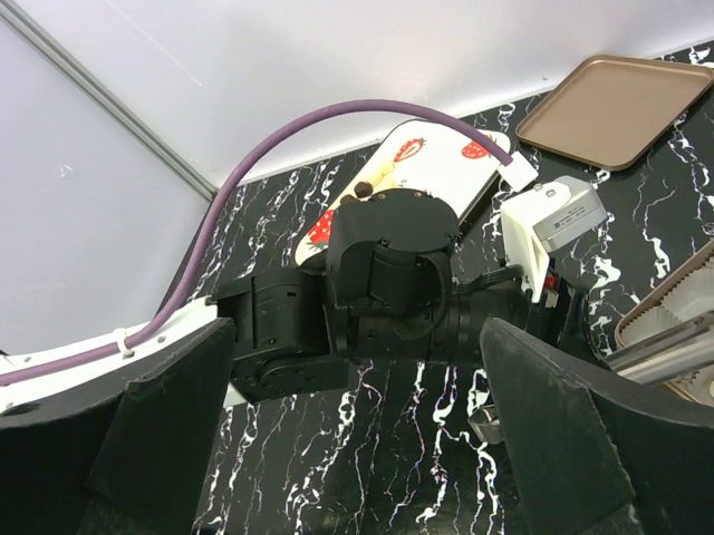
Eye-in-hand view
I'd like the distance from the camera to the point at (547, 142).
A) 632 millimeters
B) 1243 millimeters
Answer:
A)
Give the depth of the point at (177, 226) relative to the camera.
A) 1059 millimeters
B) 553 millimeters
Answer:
A)
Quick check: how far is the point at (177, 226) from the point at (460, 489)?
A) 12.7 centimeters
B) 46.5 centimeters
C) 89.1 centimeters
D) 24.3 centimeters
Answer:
C)
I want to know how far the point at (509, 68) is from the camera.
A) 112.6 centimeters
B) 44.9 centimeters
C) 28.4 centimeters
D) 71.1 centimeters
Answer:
D)
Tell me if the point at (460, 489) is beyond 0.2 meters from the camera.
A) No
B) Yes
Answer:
B)
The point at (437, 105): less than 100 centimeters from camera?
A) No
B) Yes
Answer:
B)
